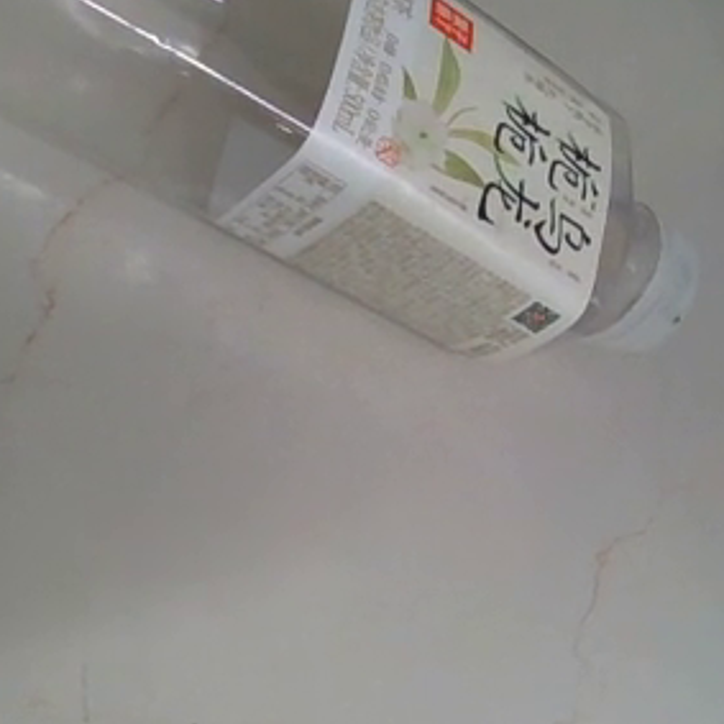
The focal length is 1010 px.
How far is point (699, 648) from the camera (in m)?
0.288
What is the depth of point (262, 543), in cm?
21.6
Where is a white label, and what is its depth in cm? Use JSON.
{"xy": [441, 195], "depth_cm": 21.3}
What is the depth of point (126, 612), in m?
0.195
